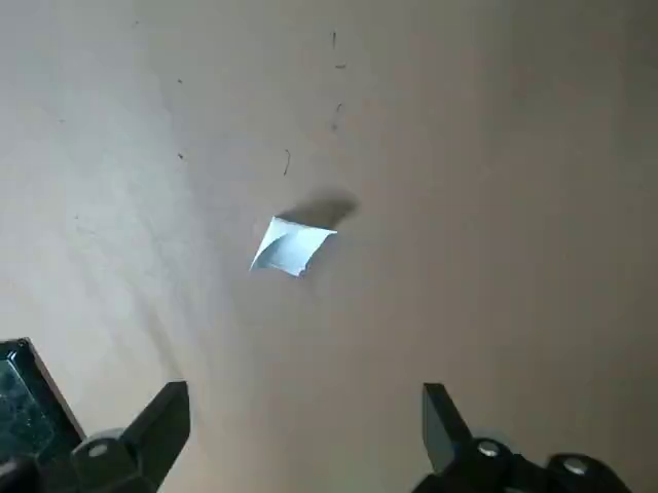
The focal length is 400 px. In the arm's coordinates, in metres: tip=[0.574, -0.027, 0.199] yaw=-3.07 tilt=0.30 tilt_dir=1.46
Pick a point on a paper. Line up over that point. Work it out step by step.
Paper: at (290, 247)
Where the gripper would land: (333, 220)
Offset right in the image ≈ -0.037 m
Offset up in the image ≈ -0.022 m
Image right, in the arm's axes = (cos(yaw), sin(yaw)) = (cos(-3.07), sin(-3.07)) = (-0.997, -0.072)
Image up, in the arm's axes = (-sin(yaw), cos(yaw)) = (0.072, -0.997)
Move = offset right · image right + offset up · image up = -0.037 · (-0.997, -0.072) + (-0.022) · (0.072, -0.997) = (0.035, 0.025) m
New position = tip + move = (0.574, -0.027) + (0.035, 0.025) = (0.609, -0.002) m
Distance to move = √(0.035² + 0.025²) = 0.043 m
Lined up before moving (within 0.02 m)? 0.043 ≥ 0.02, so no
